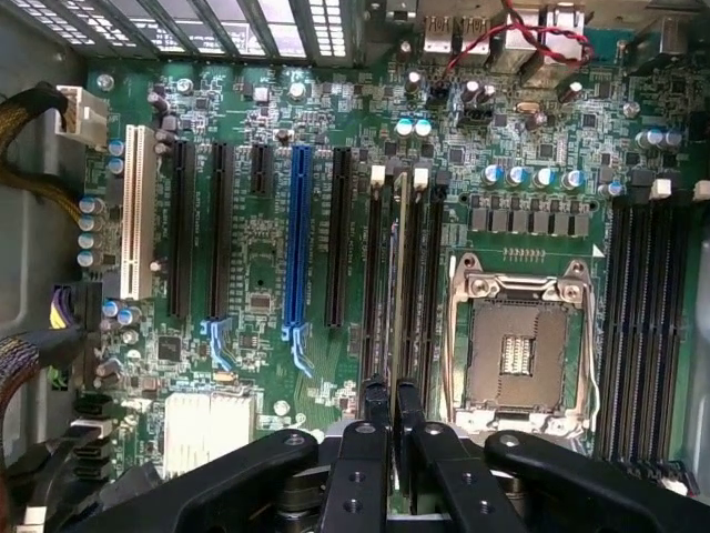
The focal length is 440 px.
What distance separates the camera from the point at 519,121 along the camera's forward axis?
8.74 inches

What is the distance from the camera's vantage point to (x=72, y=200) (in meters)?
0.221

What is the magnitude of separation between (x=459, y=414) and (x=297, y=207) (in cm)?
13.5

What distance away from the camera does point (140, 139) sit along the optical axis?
211 mm

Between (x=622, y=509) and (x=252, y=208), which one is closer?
(x=622, y=509)

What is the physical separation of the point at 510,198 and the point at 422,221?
4.8cm

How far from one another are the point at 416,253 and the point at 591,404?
12.2 centimetres

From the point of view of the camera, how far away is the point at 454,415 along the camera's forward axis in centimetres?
22.5

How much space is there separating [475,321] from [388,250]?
0.058m

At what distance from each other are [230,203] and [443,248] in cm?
11.1

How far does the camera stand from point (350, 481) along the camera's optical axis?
0.084 meters

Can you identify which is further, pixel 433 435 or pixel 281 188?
pixel 281 188

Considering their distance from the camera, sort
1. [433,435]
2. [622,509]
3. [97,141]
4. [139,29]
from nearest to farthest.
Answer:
[622,509], [433,435], [139,29], [97,141]

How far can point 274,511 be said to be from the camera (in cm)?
9.7

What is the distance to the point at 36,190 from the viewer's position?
0.199 m

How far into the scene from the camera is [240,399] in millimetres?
225

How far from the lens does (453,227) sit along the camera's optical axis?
0.736ft

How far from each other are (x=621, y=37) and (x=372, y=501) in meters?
0.239

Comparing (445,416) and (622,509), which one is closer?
(622,509)

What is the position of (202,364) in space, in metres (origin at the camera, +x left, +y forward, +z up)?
(0.080, 0.231, -0.049)

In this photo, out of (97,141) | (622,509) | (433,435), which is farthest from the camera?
(97,141)

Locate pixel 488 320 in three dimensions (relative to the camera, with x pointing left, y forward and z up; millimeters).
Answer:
(-69, 224, -25)

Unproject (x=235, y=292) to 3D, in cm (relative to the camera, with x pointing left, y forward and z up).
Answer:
(6.2, 22.9, -1.1)
